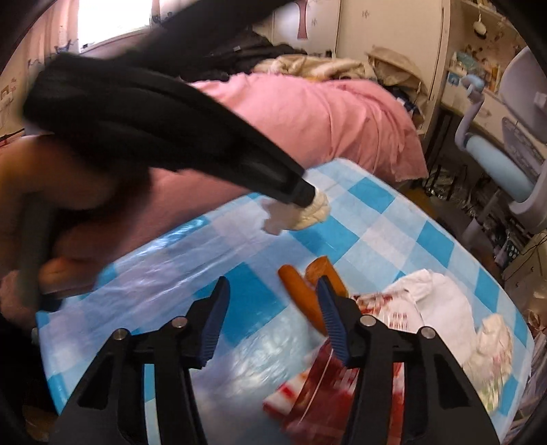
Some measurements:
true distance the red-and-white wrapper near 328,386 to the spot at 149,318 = 14.4cm.
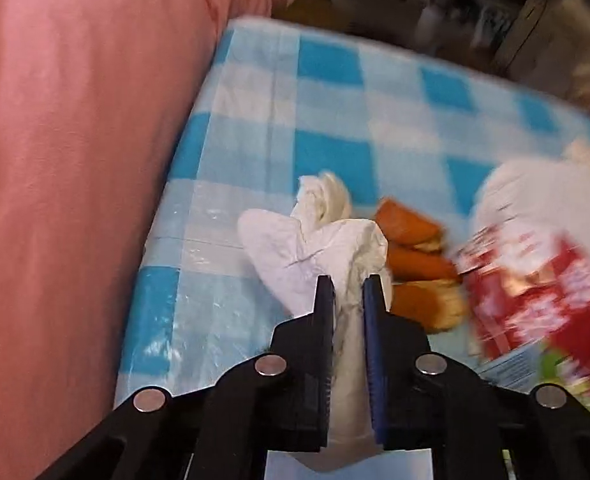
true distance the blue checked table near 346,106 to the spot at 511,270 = 16.2cm.
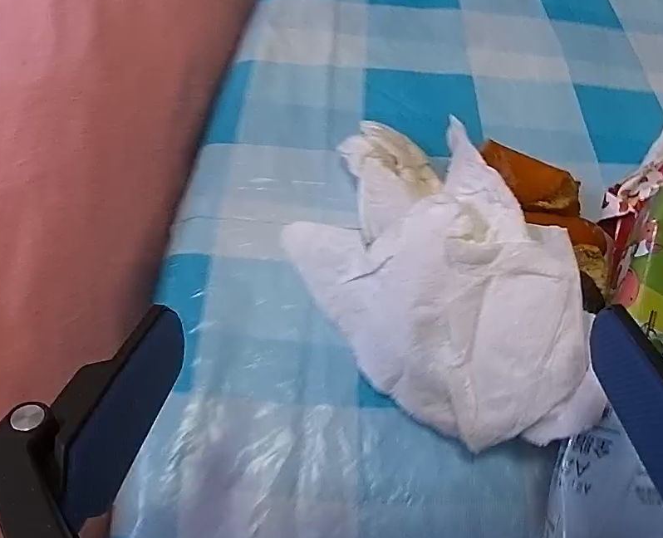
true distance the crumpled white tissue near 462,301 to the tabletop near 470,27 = 18.5cm.
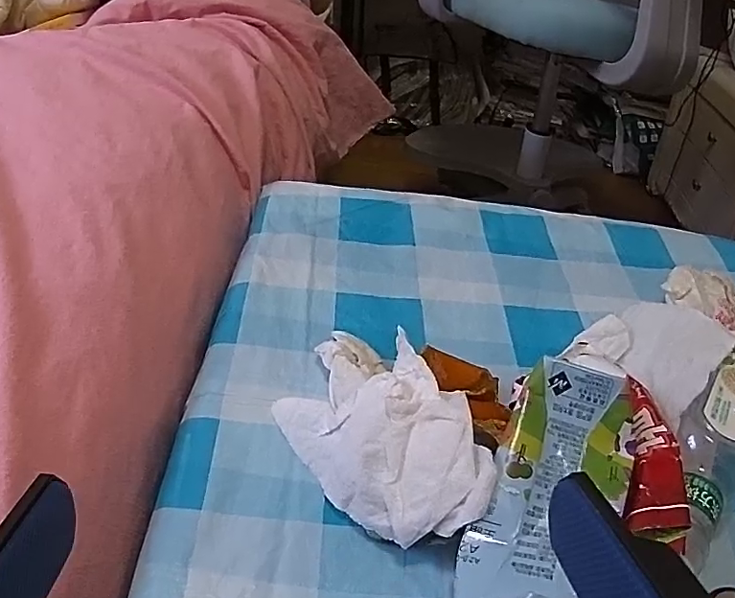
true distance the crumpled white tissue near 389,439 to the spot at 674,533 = 13.4cm.
